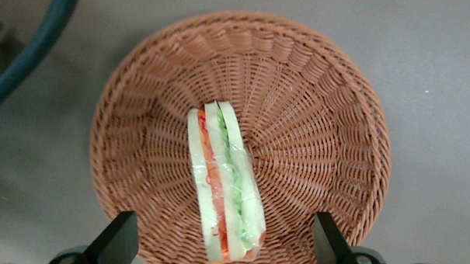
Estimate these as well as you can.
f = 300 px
Sighting down the gripper, is the sandwich seen at column 224, row 185 within 1.2 cm of that line? Reply YES or NO. -> NO
How far are the tips of the gripper jaws from the basket seen at column 326, row 123? -> Distance is 18.9 cm.
After going 5.3 cm forward, am I still short of the sandwich seen at column 224, row 185? Reply YES or NO. -> YES
